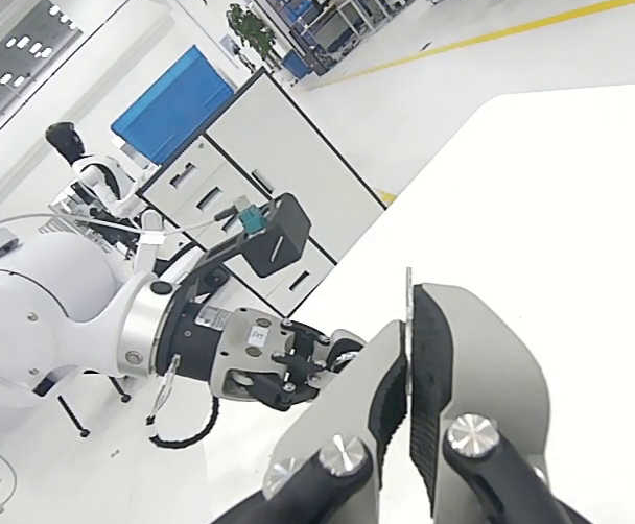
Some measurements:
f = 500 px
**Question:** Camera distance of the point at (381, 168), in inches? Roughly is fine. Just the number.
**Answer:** 131

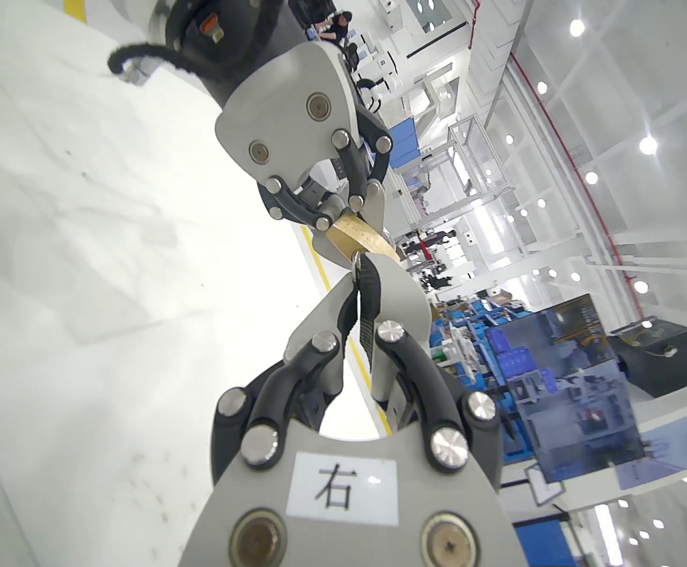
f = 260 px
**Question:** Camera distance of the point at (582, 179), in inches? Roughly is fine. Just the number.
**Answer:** 189

